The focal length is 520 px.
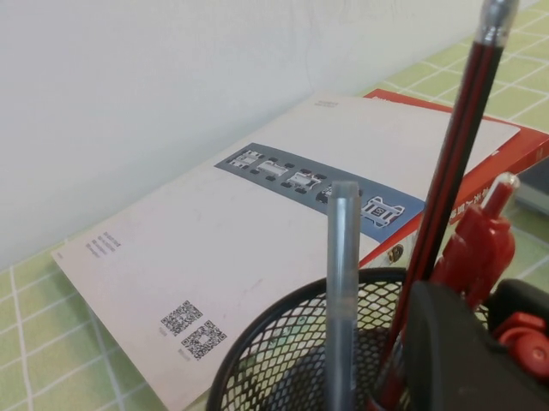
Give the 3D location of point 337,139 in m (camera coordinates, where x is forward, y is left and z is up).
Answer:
(0.432, -0.057, 0.061)

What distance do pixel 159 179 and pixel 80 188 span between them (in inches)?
2.75

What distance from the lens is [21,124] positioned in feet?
1.353

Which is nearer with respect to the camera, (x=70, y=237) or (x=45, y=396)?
(x=45, y=396)

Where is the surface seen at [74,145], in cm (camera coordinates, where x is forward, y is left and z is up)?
(43.8, 16.3, 5.7)

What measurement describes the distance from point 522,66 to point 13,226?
0.469m

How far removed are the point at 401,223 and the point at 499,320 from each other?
0.210m

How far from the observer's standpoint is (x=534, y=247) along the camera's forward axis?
29.4 centimetres

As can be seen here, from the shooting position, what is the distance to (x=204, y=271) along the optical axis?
1.125 ft

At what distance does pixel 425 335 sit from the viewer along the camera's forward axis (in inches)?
3.83

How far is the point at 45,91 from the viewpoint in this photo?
41.0cm

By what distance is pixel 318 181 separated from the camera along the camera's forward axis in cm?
38.6

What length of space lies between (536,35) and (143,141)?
0.395 m

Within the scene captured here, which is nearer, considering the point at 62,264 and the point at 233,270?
the point at 233,270

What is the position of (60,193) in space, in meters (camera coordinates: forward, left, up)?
(0.450, 0.180, 0.016)

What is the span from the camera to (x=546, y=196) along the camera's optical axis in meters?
0.299

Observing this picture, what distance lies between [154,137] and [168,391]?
25.9 cm

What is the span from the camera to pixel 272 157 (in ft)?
1.450

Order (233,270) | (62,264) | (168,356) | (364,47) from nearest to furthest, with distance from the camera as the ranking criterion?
(168,356), (233,270), (62,264), (364,47)

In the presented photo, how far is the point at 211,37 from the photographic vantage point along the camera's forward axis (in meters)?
0.452

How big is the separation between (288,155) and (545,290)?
0.745ft

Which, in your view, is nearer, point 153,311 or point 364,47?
point 153,311

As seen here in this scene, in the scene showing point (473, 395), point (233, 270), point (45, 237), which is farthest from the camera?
point (45, 237)
